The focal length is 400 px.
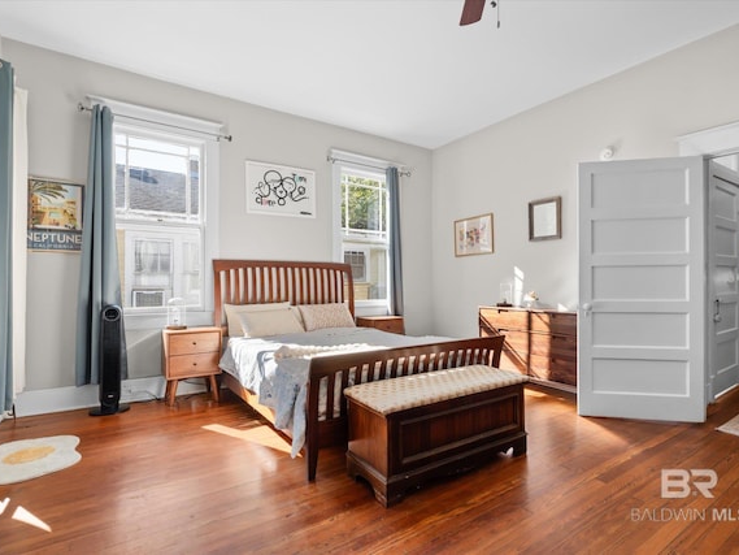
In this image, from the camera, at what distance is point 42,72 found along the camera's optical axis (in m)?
3.48

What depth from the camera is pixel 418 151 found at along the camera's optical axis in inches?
230

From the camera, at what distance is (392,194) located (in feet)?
17.8

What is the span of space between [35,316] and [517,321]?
4.46 meters

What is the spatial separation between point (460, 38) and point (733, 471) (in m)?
3.49

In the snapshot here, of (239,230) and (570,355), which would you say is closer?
(570,355)

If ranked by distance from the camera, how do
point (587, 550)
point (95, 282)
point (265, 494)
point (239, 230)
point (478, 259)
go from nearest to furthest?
point (587, 550) → point (265, 494) → point (95, 282) → point (239, 230) → point (478, 259)

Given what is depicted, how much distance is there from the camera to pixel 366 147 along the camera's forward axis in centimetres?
532

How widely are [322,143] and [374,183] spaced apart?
0.92 m

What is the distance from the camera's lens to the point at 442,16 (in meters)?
2.99

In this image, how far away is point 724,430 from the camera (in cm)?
289

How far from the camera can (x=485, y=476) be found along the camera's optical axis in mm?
2277

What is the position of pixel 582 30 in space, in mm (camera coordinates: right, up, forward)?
(1688, 1953, 3150)

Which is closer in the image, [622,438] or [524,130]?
[622,438]

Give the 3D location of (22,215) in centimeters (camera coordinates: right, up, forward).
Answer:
(-275, 49, 323)

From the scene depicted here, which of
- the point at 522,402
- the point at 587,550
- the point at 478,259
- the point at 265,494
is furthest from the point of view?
the point at 478,259

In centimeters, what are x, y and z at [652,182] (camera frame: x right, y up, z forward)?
(229, 77, 321)

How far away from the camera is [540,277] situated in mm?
4444

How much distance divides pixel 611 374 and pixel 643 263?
3.12ft

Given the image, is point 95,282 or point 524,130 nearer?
point 95,282

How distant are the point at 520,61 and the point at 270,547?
159 inches

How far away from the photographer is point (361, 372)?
253 centimetres

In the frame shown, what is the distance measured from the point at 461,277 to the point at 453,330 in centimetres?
76
